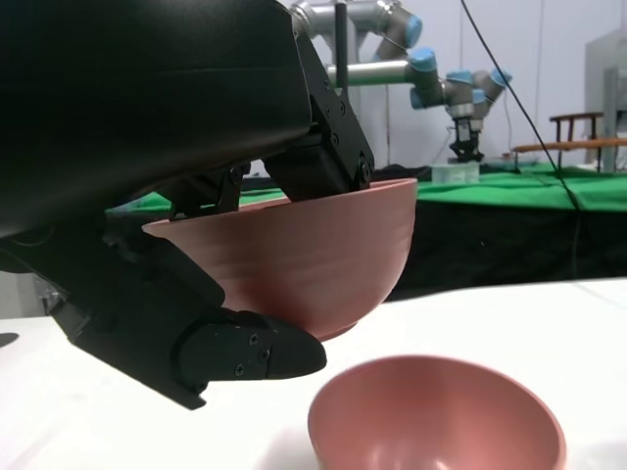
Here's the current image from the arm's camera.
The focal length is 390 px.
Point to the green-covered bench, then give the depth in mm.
<509, 185>, 891 millimeters
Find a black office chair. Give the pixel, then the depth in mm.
not visible
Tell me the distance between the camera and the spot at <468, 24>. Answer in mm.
2011 millimeters
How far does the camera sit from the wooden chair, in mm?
1185 millimeters
